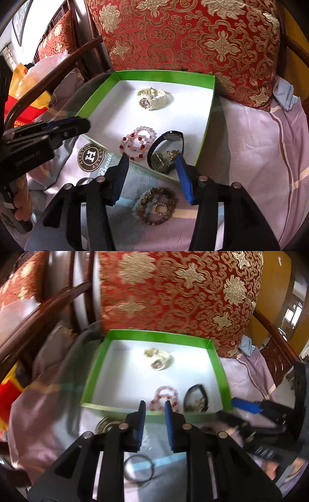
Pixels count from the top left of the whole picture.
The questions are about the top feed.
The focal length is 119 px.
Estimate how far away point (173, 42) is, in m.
0.17
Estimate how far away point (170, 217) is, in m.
0.14
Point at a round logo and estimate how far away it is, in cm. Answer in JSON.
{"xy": [91, 160], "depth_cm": 24.1}
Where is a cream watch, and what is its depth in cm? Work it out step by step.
Pixel: (152, 98)
Edges: (138, 100), (165, 96)
Size in the image = √((165 − 138)² + (100 − 96)²) = 27 px
Actual size ≈ 6.2 cm
Depth = focal length × actual size / size in the image = 119 × 6.2 / 27 = 27.3 cm
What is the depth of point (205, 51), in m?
0.16
